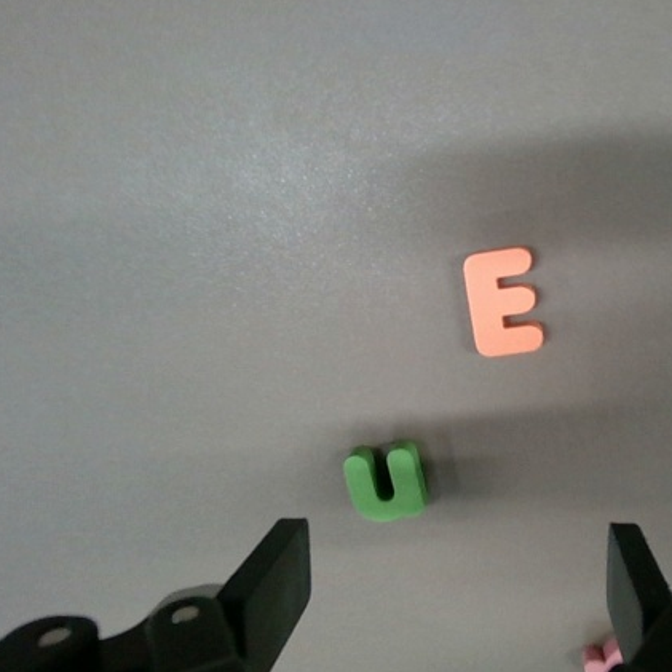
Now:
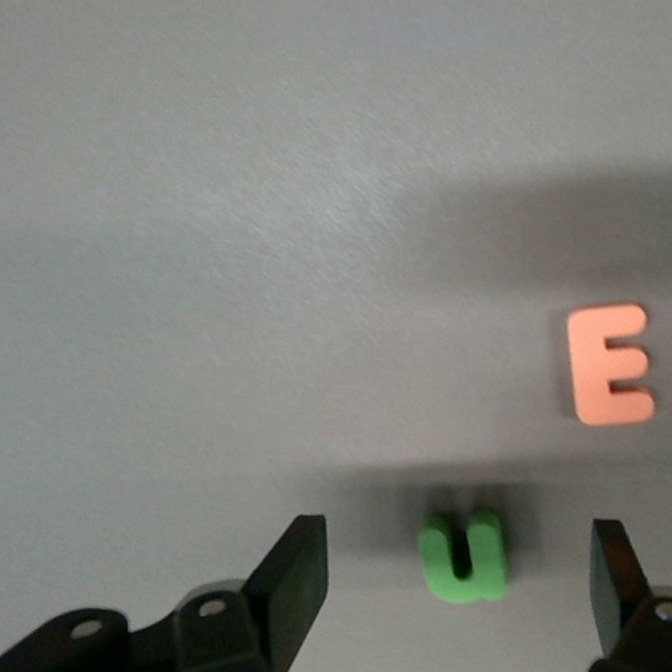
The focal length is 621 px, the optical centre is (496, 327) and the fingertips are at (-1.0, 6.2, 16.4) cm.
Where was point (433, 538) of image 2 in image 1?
[356, 464]
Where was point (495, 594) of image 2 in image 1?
[416, 512]
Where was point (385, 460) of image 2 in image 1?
[315, 403]
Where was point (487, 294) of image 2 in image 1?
[393, 244]
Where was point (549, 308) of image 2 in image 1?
[448, 255]
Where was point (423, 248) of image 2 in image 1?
[344, 209]
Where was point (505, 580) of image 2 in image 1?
[423, 499]
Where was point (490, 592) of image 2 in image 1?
[411, 511]
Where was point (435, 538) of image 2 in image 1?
[358, 464]
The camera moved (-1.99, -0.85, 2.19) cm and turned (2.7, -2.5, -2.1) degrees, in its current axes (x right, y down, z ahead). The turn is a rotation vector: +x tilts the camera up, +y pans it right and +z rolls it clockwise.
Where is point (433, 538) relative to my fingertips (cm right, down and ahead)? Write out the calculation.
In image 1: (356, 464)
Lens distortion: small
With the camera's turn undone = (356, 464) rotated by (-2.7, 2.5, 2.1) degrees = (377, 489)
Shift in x = 377 - 433 = -56 px
Pixels from centre = 377 - 496 = -119 px
Depth = (focal length * move right - pixels from centre * move ahead) / shift = (621 * (-1.99) - (-119) * 2.19) / (-56) = (-1235.79 - (-260.61)) / (-56) = -975.18 / (-56) = 17.4 cm
Right of the camera = (x - centre x) * depth / focal length = (433 - 496) * 17.4 / 621 = -1.8 cm
Down from the camera = (y - centre y) * depth / focal length = (538 - 327) * 17.4 / 621 = 5.9 cm
From the fingertips = (right, down, depth) - fingertips = (-1.8, 5.9, 17.4) - (-1.0, 6.2, 16.4) = (-0.8, -0.3, 1.0) cm
Between the fingers? maybe
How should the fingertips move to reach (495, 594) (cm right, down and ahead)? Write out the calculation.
In image 1: (416, 512)
Lens distortion: small
With the camera's turn undone = (416, 512) rotated by (-2.7, 2.5, 2.1) degrees = (435, 541)
Shift in x = 435 - 495 = -60 px
Pixels from centre = 435 - 496 = -61 px
Depth = (focal length * move right - pixels from centre * move ahead) / shift = (621 * (-1.99) - (-61) * 2.19) / (-60) = (-1235.79 - (-133.59)) / (-60) = -1102.2 / (-60) = 18.4 cm
Right of the camera = (x - centre x) * depth / focal length = (495 - 496) * 18.4 / 621 = 0.0 cm
Down from the camera = (y - centre y) * depth / focal length = (594 - 327) * 18.4 / 621 = 7.9 cm
From the fingertips = (right, down, depth) - fingertips = (0.0, 7.9, 18.4) - (-1.0, 6.2, 16.4) = (1.0, 1.7, 2.0) cm
Between the fingers? no
